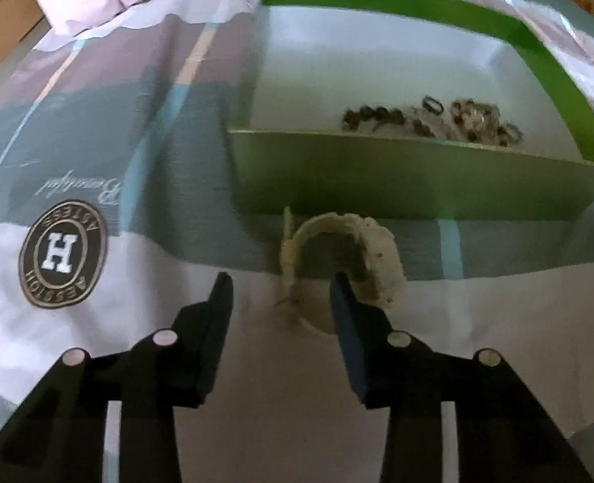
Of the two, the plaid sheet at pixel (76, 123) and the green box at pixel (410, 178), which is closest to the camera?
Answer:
green box
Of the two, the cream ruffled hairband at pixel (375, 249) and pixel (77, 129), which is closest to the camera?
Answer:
cream ruffled hairband at pixel (375, 249)
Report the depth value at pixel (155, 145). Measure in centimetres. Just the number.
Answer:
19
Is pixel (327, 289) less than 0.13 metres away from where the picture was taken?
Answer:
no
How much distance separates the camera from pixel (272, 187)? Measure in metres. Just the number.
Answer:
0.15
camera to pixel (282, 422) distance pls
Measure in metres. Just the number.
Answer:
0.14
